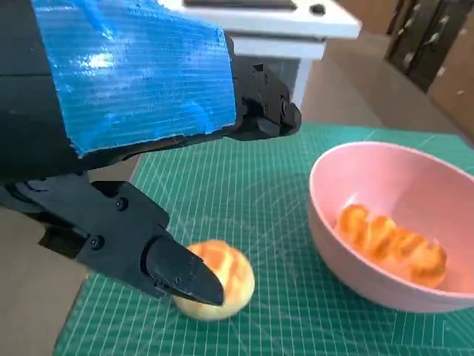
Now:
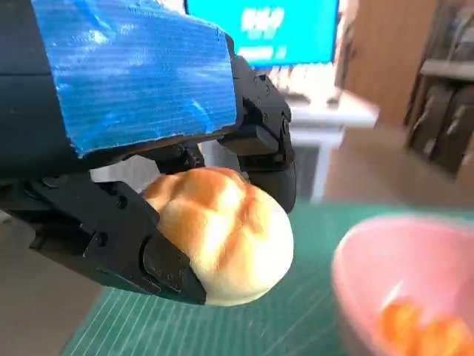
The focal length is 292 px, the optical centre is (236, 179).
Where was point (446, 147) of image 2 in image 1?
[424, 60]
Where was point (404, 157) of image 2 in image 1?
[382, 69]
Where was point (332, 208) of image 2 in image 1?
[309, 127]
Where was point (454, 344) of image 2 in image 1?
[385, 231]
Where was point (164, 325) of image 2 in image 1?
[174, 227]
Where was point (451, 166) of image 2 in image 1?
[425, 79]
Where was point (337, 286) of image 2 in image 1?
[310, 196]
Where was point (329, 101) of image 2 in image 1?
[313, 7]
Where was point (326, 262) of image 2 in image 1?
[302, 176]
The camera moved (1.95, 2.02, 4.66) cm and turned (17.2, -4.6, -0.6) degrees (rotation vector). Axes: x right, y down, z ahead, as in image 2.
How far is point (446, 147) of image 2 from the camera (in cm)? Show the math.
In image 1: (424, 60)
Lens distortion: small
With the camera's turn undone = (424, 60) rotated by (-17.2, 4.6, 0.6) degrees = (444, 152)
Disparity in y = 152 − 147 = 5 px, too small to triangulate
Depth ≈ 226.4 cm
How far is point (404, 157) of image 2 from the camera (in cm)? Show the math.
In image 1: (382, 69)
Lens distortion: small
With the camera's turn undone = (382, 69) rotated by (-17.2, 4.6, 0.6) degrees = (403, 160)
Disparity in y = 160 − 157 = 3 px, too small to triangulate
Depth ≈ 266.4 cm
